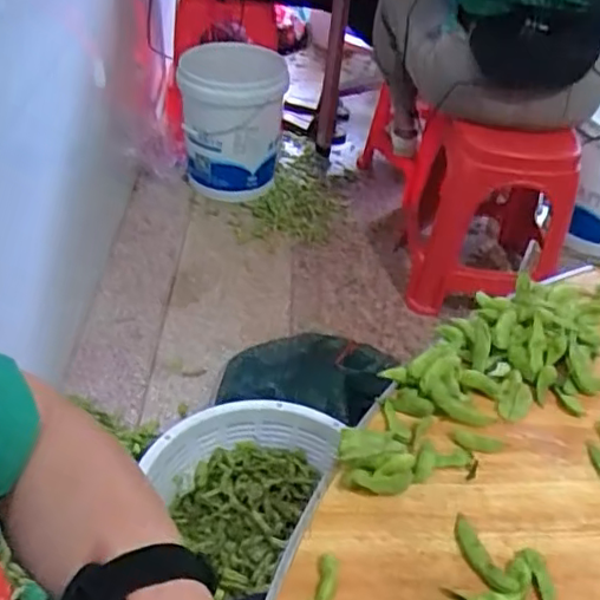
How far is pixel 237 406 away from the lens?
45.43 inches

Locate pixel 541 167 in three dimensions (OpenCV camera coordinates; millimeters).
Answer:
(510, -280, 1466)

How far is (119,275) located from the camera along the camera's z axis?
1.722 metres

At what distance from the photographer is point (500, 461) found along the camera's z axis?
0.478 metres

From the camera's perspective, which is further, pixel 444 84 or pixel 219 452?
pixel 444 84

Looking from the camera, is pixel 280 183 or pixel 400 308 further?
pixel 280 183

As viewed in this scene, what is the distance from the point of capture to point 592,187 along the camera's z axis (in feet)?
6.333

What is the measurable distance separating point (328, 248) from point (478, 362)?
1338 millimetres

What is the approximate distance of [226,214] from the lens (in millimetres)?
1939

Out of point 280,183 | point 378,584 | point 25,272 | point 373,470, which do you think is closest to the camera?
point 378,584

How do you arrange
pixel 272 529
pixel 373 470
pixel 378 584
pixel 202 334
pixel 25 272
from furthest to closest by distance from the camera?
pixel 202 334
pixel 25 272
pixel 272 529
pixel 373 470
pixel 378 584

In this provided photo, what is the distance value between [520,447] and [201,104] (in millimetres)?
1463

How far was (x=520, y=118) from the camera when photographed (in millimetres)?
1444

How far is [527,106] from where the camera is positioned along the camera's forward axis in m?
1.410

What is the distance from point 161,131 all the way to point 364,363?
0.900 m

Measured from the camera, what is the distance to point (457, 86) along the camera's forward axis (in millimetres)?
1455

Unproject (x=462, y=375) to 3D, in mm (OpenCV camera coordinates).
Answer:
(123, 57, 521)

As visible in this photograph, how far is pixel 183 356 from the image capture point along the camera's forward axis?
5.048 feet

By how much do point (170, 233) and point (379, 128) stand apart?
0.686 meters

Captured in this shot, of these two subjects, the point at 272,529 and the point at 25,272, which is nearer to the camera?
the point at 272,529

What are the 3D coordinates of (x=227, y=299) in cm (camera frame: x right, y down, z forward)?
(-18.0, -0.1, 169.4)

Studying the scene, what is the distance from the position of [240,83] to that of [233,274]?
486mm

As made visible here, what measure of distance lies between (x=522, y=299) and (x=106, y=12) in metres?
1.661
